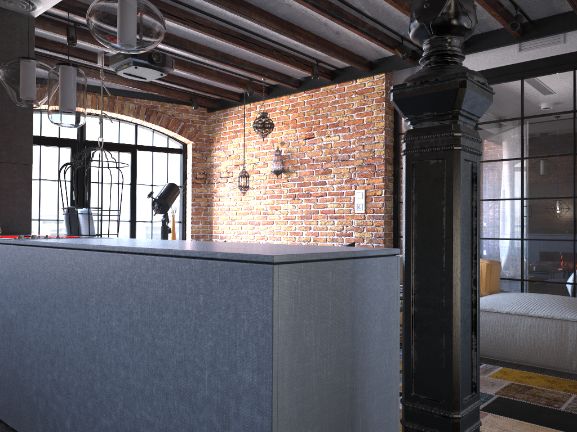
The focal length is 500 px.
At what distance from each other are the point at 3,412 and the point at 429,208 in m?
2.14

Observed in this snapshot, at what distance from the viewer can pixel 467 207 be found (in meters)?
1.24

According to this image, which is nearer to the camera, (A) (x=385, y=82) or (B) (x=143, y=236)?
(A) (x=385, y=82)

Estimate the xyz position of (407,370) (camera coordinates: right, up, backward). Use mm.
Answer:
(299, -381, -1253)

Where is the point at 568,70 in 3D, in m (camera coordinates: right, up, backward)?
(2.45, 1.30, -4.38)

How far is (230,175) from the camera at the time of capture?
22.8 feet

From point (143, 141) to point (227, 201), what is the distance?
38643mm

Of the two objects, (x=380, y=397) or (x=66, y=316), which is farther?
(x=66, y=316)

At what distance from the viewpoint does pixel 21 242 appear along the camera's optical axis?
216cm

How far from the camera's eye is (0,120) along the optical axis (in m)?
3.44

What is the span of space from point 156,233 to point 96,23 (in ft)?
140

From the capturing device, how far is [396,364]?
1.61 meters

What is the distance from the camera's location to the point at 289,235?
622 centimetres

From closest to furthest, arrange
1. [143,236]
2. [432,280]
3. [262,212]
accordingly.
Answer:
[432,280], [262,212], [143,236]

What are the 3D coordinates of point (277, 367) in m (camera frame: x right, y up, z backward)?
(-0.03, -0.35, -1.19)

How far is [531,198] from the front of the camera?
4.55 m

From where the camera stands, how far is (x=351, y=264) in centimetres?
142

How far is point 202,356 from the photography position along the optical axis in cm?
134

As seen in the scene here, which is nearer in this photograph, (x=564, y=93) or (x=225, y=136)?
(x=564, y=93)

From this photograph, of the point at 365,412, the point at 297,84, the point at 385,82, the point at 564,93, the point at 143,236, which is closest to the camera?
the point at 365,412

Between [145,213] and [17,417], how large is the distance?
42.6 metres

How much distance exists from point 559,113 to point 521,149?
43 cm

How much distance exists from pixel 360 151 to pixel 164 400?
4443 millimetres
